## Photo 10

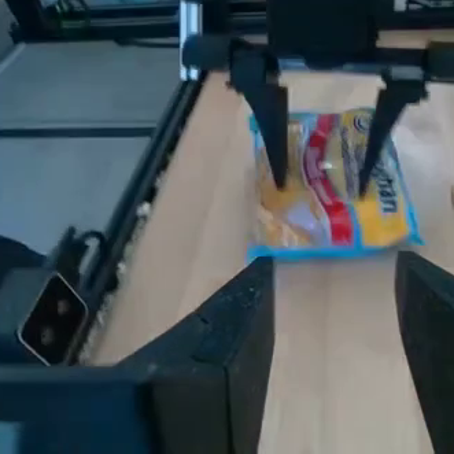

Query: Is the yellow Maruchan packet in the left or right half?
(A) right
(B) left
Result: A
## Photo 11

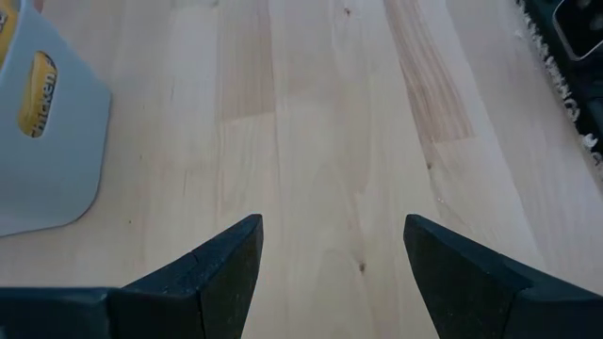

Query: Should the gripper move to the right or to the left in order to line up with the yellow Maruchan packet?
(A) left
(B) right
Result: A
